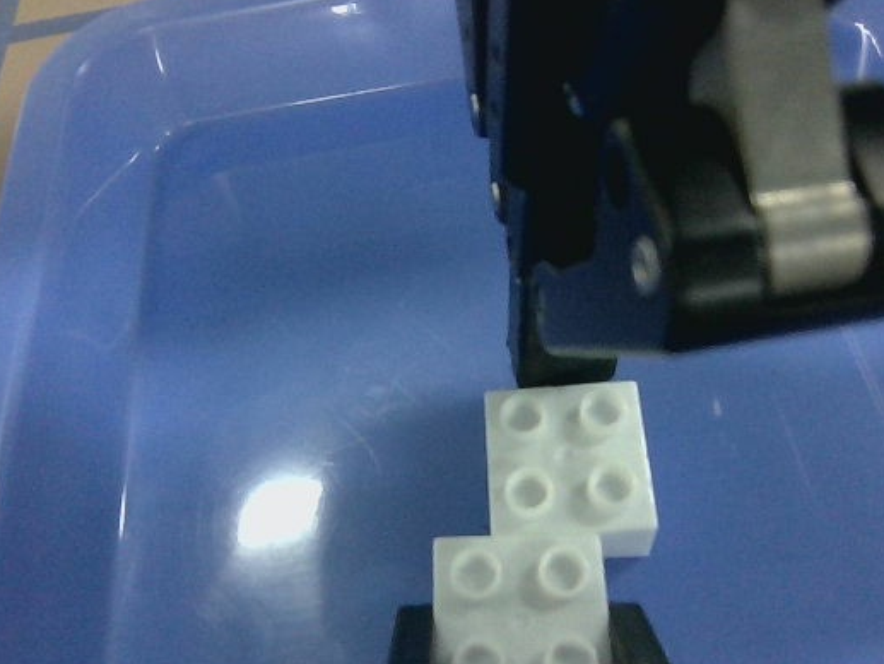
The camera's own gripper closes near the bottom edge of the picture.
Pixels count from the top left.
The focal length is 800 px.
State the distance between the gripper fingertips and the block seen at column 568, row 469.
4 centimeters
